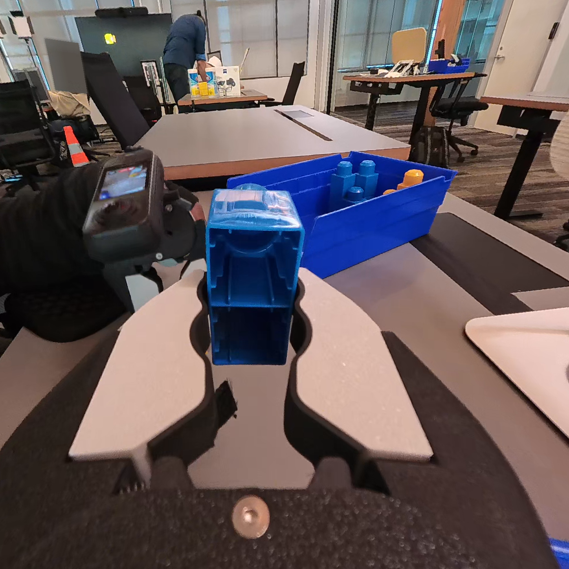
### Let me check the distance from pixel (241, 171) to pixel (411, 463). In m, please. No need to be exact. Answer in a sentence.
A string stretched from pixel (241, 171) to pixel (411, 463) would measure 0.80 meters.

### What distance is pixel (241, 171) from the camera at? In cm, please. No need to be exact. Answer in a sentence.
Pixel (241, 171) has a depth from the camera of 79 centimeters.

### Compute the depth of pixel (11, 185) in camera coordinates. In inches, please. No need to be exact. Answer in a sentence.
Relative to the camera, pixel (11, 185) sits at a depth of 118 inches.

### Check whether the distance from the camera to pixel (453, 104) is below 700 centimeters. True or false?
true

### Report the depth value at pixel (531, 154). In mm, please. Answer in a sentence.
The camera is separated from pixel (531, 154) by 2178 millimeters.

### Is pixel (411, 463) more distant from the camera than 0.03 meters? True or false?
true

